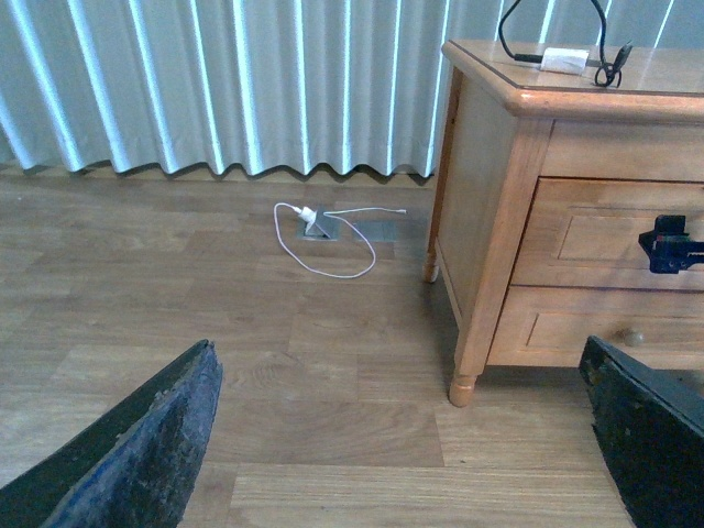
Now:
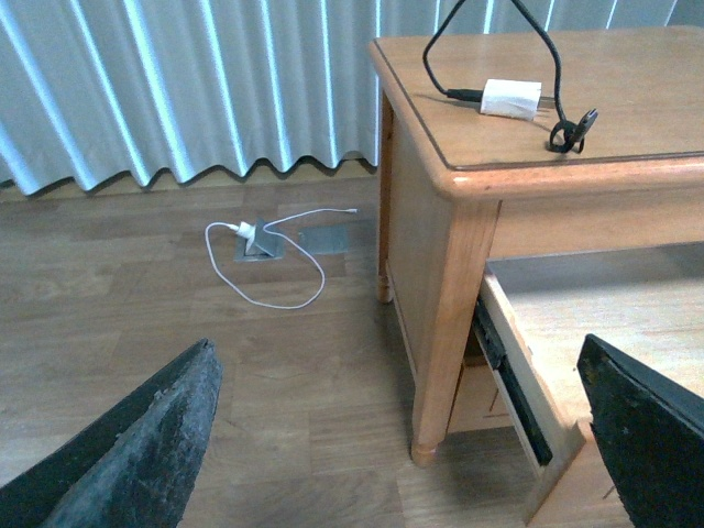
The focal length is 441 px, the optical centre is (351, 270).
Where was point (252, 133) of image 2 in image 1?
[318, 138]
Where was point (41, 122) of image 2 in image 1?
[143, 110]
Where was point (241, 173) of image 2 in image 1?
[304, 171]
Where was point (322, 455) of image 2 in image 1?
[368, 388]
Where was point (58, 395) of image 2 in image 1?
[140, 319]
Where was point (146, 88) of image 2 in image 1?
[237, 88]
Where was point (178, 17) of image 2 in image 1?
[273, 31]
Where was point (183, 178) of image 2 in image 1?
[253, 171]
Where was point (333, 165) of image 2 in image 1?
[387, 173]
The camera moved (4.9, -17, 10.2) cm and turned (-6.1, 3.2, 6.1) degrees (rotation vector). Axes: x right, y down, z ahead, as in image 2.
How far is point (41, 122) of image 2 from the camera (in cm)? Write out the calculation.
Match in image 1: (143, 110)
Lens distortion: small
Corrected for the turn = (143, 110) rotated by (6.1, -3.2, -6.1) degrees = (82, 75)
Disparity in y = 75 - 122 = -47 px
Pixels from centre = 75 - 270 = -195 px
Depth = (focal length * move down - pixels from centre * move ahead) / disparity = (441 * (-17) - (-195) * 10.2) / (-47) = (-7497 - (-1989)) / (-47) = -5508 / (-47) = 117.2 cm
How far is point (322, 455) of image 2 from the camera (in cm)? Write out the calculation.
Match in image 1: (368, 388)
Lens distortion: small
Corrected for the turn = (368, 388) rotated by (6.1, -3.2, -6.1) degrees = (353, 338)
Disparity in y = 338 - 455 = -117 px
Pixels from centre = 338 - 270 = 68 px
Depth = (focal length * move down - pixels from centre * move ahead) / disparity = (441 * (-17) - 68 * 10.2) / (-117) = (-7497 - 693.6) / (-117) = -8190.6 / (-117) = 70.0 cm
